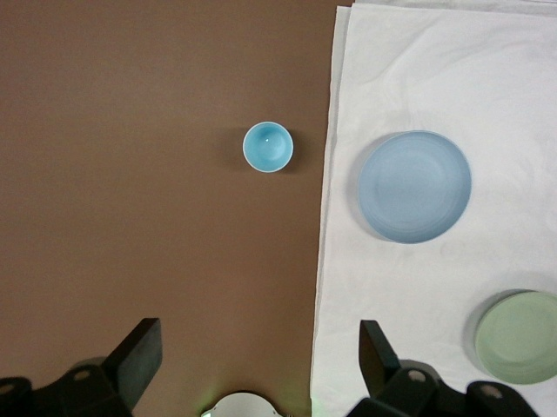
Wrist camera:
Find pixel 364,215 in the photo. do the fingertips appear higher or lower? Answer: lower
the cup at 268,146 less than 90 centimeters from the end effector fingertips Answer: yes
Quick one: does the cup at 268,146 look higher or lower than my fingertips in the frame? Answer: higher
